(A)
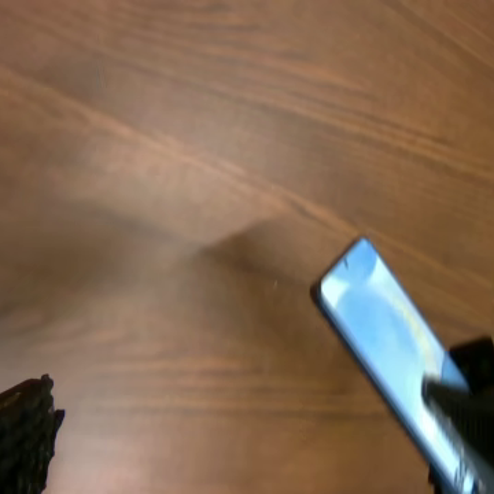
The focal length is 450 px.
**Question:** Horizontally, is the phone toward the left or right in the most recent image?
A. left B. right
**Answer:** B

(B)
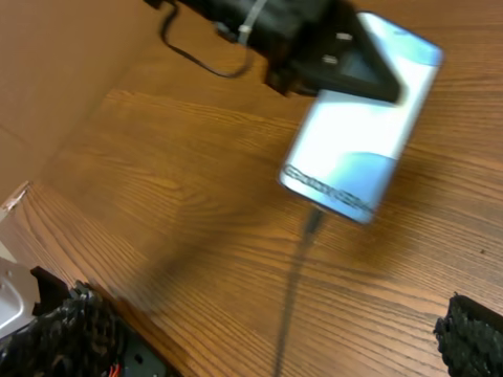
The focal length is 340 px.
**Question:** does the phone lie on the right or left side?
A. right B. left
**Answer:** A

